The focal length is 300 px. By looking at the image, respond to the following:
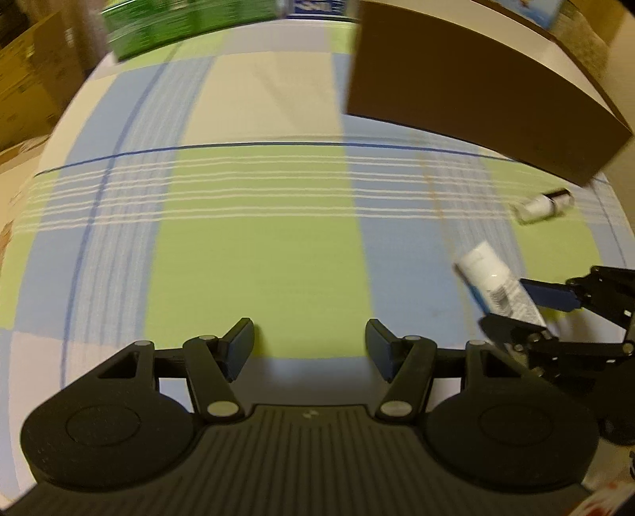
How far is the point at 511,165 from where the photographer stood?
0.259 meters

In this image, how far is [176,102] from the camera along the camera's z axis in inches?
10.45

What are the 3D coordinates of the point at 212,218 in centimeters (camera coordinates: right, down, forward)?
(-7.2, -2.5, 20.9)

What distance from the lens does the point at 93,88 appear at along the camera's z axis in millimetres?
283

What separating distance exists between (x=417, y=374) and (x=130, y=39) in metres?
0.490

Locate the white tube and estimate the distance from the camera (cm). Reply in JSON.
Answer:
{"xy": [494, 284], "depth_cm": 17.7}

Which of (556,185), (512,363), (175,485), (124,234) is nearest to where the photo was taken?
(175,485)

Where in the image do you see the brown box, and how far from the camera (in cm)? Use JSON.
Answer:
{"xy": [468, 87], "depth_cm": 20.4}

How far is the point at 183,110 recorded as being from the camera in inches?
10.23

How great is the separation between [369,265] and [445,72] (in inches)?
6.98

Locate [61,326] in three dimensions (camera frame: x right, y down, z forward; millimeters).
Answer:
(-191, 57, 161)

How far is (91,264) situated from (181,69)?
0.263m

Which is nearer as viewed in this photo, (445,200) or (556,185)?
(445,200)

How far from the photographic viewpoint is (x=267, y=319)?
0.180 metres

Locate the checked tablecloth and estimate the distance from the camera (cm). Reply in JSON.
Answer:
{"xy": [254, 254], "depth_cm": 19.9}

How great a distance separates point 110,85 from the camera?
0.930ft

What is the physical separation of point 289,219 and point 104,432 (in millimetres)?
183

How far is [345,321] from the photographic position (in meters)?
0.182

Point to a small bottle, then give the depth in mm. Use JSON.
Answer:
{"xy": [544, 204], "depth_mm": 214}

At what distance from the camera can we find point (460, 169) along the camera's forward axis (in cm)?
24.7

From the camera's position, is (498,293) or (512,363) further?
(498,293)
